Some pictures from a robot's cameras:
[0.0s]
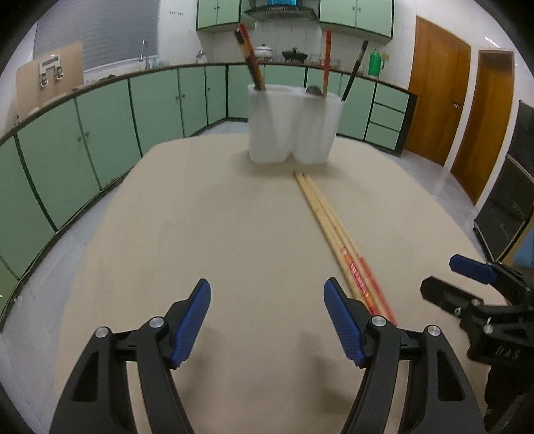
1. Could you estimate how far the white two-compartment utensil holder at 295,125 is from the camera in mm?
284 mm
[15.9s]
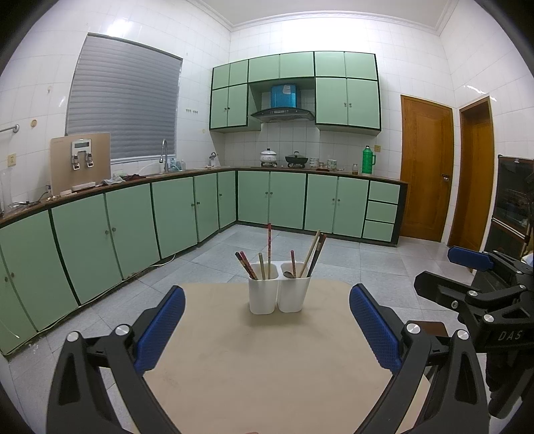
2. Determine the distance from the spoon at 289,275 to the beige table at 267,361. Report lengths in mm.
199 mm
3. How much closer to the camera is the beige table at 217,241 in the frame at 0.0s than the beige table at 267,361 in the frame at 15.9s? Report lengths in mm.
157 mm
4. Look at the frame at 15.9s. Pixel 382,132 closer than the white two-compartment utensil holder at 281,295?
no
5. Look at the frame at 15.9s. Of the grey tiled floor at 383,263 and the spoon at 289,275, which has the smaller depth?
the spoon
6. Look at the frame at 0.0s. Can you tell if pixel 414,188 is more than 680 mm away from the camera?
no
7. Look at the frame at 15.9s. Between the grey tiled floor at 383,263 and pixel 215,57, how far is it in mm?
3631 mm
